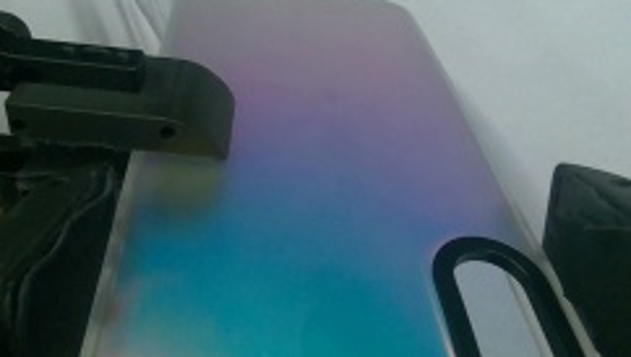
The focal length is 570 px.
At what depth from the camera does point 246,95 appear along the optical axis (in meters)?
0.132

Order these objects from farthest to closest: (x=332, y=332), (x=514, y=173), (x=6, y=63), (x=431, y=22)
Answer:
1. (x=431, y=22)
2. (x=514, y=173)
3. (x=6, y=63)
4. (x=332, y=332)

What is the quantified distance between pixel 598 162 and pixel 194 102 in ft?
0.528

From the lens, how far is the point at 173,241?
0.284 feet

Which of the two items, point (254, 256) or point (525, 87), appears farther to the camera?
point (525, 87)

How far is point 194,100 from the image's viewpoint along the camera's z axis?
0.090 m

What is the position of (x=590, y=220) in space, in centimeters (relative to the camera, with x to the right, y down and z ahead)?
(4.0, 0.6, 8.5)

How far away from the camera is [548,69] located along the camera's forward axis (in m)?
0.220

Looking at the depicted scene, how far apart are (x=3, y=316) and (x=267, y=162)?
0.178ft

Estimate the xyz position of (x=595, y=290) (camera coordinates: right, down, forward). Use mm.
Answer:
(41, 16, 85)

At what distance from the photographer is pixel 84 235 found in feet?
0.248

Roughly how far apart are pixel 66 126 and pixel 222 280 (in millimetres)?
41

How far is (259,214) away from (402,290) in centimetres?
2.6

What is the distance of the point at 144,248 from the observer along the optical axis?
85mm

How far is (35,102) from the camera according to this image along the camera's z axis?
0.320 ft

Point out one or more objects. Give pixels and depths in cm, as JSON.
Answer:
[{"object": "phone case", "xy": [316, 277], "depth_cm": 8.6}]

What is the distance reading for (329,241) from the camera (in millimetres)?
92

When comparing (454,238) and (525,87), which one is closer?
(454,238)
